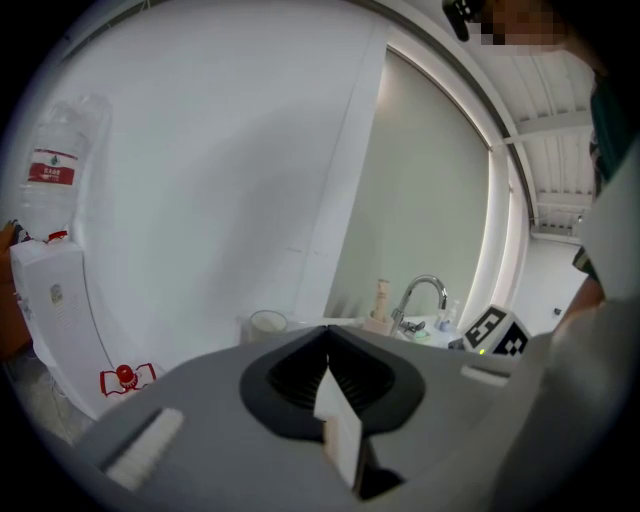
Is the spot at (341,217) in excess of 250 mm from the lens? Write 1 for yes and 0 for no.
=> 1
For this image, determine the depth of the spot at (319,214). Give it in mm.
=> It's about 393 mm away.
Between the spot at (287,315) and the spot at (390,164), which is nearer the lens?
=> That's the spot at (287,315).
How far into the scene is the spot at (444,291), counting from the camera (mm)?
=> It's roughly 342 mm from the lens.
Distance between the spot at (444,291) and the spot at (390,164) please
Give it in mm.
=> About 582 mm.
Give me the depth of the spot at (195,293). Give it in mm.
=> That's 335 mm.
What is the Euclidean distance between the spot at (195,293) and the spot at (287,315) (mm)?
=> approx 265 mm
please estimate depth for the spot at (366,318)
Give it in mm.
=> 430 mm or so.
